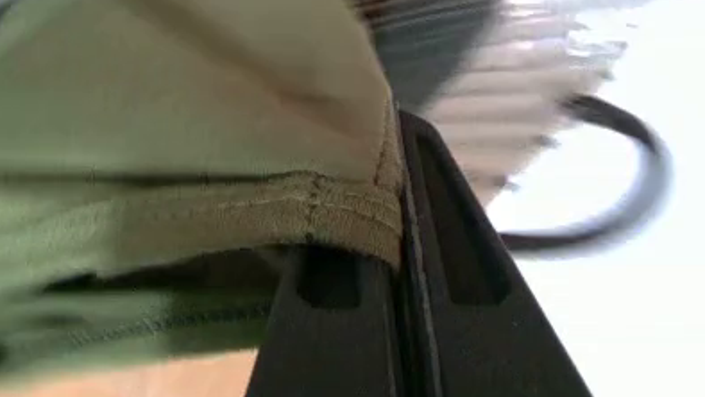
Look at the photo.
<question>What's the distance from my viewpoint to the surface at (x=618, y=326)? [centimeters] Leave out the unit.</question>
<answer>67</answer>
<question>Determine whether the surface at (x=657, y=108) is located at a distance greater than 41 centimeters from the camera. Return a boolean.</question>
<answer>true</answer>
<question>Report the point-to-point distance between the surface at (x=623, y=329) and the surface at (x=696, y=68). [centimeters] Leave out the unit.</question>
<answer>33</answer>
<question>From the camera, how far is the surface at (x=680, y=83)? [centimeters] Leave out the unit.</question>
<answer>71</answer>
<question>Guess how far the surface at (x=90, y=396) is from the lens. [centimeters] Leave out the unit.</question>
<answer>64</answer>
